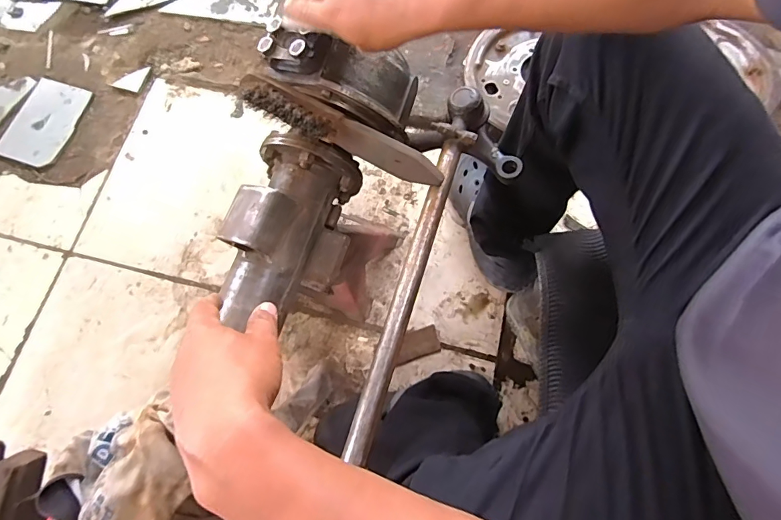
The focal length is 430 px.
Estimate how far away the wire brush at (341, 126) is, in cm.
45.2
